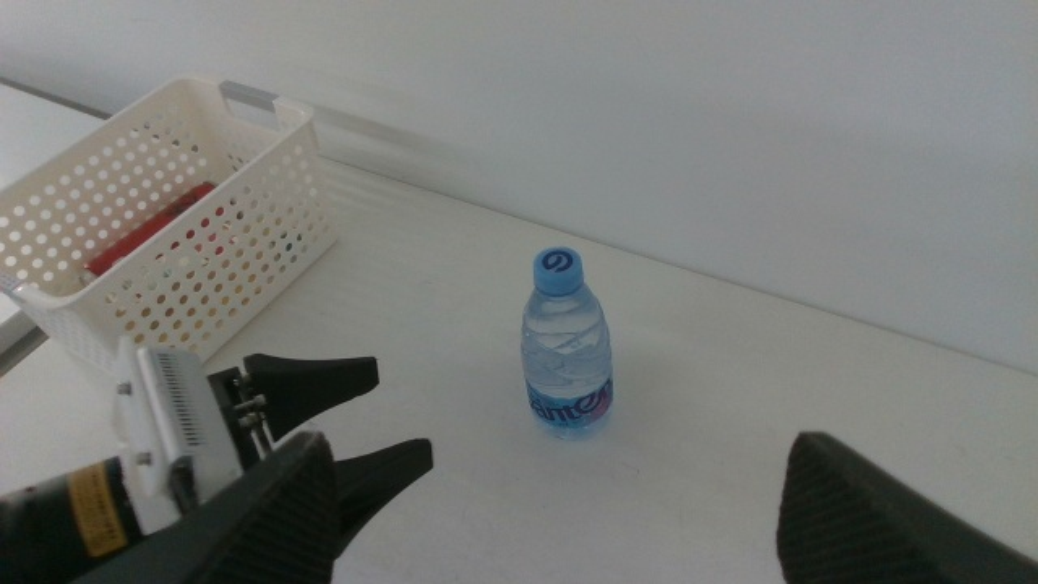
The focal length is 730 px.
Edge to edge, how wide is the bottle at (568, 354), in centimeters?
approximately 5.9 centimeters
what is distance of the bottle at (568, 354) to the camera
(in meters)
approximately 0.488 meters
